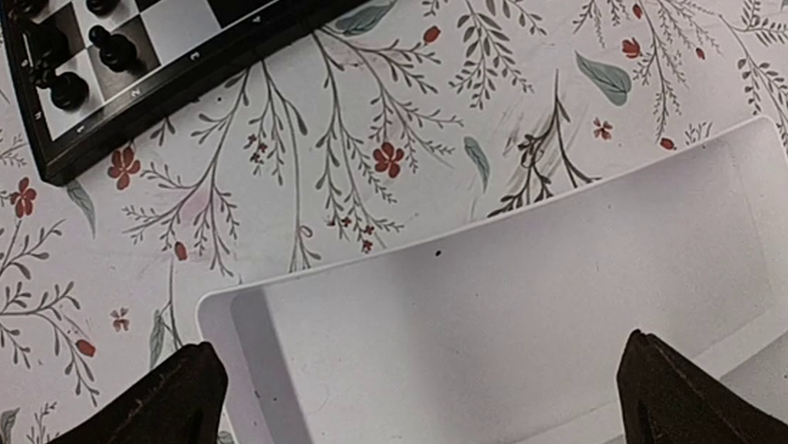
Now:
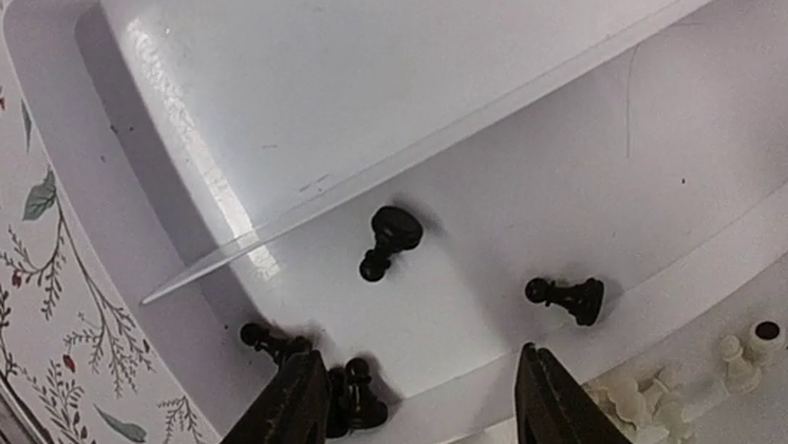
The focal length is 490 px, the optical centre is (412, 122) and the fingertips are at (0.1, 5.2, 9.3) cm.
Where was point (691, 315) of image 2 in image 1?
out of view
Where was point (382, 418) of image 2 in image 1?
out of view
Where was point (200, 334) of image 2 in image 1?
out of view
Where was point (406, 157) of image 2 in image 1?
out of view
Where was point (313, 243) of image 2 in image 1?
out of view
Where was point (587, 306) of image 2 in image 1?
out of view
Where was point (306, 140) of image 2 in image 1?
[425, 437]
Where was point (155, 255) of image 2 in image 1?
out of view
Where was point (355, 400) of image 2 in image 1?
out of view
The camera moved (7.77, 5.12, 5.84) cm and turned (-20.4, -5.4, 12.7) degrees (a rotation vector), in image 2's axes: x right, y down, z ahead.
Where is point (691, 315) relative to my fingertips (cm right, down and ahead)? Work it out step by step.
In image 1: out of view, so can't triangulate
Estimated depth ≈ 12.8 cm
Right of the camera ≈ 8.7 cm
Down from the camera ≈ 6.0 cm
From the fingertips = (right, down, depth) − fingertips = (8.7, 6.0, 12.8) − (0.1, 5.2, 9.3) = (8.6, 0.8, 3.5) cm
Between the fingers? no
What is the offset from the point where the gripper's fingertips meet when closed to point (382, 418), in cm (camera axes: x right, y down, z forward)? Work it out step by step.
In image 1: out of view, so can't triangulate
Estimated depth ≈ 14.8 cm
Right of the camera ≈ -1.0 cm
Down from the camera ≈ 10.2 cm
From the fingertips = (right, down, depth) − fingertips = (-1.0, 10.2, 14.8) − (0.1, 5.2, 9.3) = (-1.1, 5.0, 5.5) cm
Between the fingers? no
